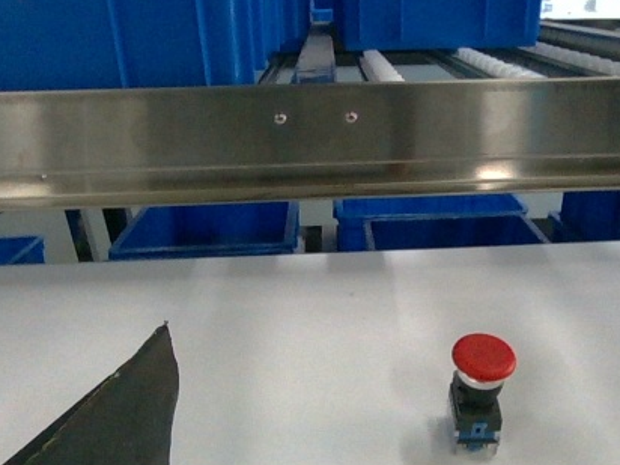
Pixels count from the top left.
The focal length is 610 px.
### In this picture, how far from the camera is the red button at <479, 389>? Reply in plain English.
The camera sees the red button at <479, 389> at a depth of 35.0 cm.

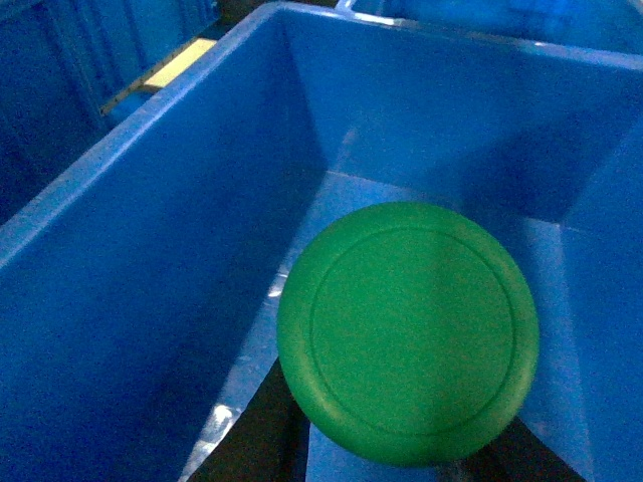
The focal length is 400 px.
### In this picture, how far from the camera is the green button at <407, 332>? Reply in plain English.
The camera sees the green button at <407, 332> at a depth of 6.3 cm.

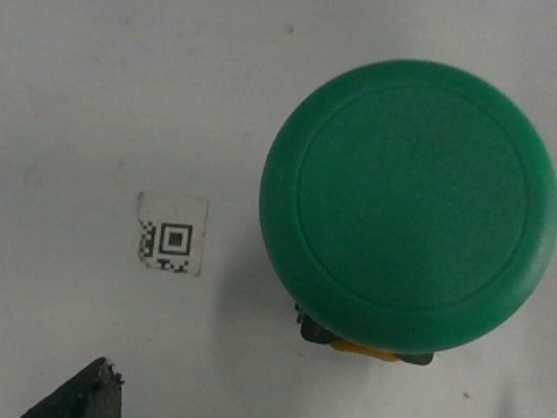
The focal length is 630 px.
### In this picture, how far from the camera is the small QR tag at <172, 237>? Reply in plain English.
The camera sees the small QR tag at <172, 237> at a depth of 15.9 cm.

